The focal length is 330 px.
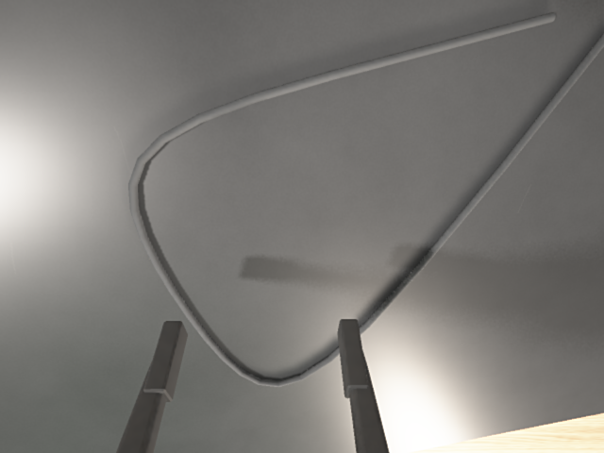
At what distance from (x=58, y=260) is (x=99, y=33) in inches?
3.38

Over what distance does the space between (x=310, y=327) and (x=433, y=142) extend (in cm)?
10.2

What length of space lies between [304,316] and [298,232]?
4.5cm

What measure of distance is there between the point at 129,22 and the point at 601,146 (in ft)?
0.641

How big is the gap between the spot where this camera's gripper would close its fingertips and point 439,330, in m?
0.107

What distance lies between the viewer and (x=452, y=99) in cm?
13.0

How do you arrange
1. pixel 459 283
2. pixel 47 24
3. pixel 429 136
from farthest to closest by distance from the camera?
pixel 459 283 → pixel 429 136 → pixel 47 24

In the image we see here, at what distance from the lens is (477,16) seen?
0.391 feet

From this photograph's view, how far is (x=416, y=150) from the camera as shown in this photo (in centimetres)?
13.6

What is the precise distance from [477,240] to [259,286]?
0.105m

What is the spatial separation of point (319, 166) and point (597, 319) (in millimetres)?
192

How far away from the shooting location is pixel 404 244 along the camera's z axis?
0.502ft

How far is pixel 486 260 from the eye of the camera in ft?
0.537

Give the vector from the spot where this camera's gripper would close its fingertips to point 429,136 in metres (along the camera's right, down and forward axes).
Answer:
(0.066, -0.073, 0.015)

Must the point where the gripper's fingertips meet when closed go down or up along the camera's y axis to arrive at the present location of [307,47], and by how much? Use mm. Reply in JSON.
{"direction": "up", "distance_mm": 98}

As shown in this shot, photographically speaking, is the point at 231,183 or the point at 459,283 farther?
the point at 459,283

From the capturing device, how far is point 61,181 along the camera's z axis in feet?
0.396

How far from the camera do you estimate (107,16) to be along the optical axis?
104mm

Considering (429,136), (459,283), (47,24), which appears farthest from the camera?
(459,283)

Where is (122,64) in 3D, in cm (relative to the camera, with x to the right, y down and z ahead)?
(-5.9, -5.3, 10.9)

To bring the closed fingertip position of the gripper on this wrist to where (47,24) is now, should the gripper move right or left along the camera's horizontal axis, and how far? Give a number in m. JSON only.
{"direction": "left", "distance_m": 0.064}

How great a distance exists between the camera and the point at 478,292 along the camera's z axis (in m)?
0.171

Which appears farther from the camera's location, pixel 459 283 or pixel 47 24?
pixel 459 283

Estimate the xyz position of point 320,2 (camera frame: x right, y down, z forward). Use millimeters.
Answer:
(6, -75, 110)

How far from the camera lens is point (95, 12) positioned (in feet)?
0.337

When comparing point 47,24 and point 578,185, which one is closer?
point 47,24

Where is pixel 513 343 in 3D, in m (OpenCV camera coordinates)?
(0.122, 0.067, 0.190)
